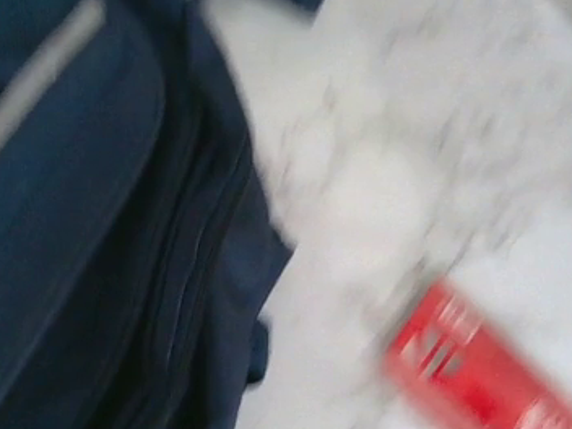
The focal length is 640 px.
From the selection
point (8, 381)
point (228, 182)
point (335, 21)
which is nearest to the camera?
point (8, 381)

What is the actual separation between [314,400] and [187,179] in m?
0.134

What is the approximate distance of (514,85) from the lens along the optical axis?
0.502m

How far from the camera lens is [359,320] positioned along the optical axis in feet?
1.153

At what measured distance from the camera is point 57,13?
27.2cm

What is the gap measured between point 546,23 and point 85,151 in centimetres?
44.2

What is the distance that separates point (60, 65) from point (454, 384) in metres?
0.256

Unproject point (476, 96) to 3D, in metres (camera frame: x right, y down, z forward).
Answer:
(0.134, -0.082, 0.477)

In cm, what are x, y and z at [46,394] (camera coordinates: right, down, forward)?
(-8.7, 6.5, 21.9)

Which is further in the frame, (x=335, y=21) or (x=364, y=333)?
(x=335, y=21)

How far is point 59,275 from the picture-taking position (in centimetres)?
22.1

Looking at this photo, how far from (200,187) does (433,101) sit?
244 mm

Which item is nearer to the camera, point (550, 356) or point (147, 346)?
point (147, 346)

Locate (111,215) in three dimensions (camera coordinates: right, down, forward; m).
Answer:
(-0.066, 0.000, 0.236)

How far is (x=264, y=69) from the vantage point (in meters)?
0.404

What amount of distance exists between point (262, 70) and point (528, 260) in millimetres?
210

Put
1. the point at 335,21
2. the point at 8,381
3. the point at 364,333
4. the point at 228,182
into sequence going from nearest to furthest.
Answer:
the point at 8,381 → the point at 228,182 → the point at 364,333 → the point at 335,21

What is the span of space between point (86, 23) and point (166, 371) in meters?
0.153

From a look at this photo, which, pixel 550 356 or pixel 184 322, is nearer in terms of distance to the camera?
pixel 184 322

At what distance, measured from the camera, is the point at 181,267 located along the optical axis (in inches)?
9.51

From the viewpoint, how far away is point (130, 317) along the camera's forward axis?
0.235 metres

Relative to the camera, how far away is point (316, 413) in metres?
0.316

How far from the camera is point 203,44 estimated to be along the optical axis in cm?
28.9
